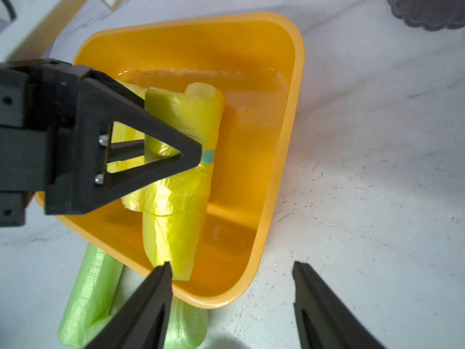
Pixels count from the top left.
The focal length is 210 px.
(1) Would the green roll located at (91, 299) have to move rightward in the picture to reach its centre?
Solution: yes
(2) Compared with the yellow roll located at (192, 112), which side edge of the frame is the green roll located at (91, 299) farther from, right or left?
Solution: right
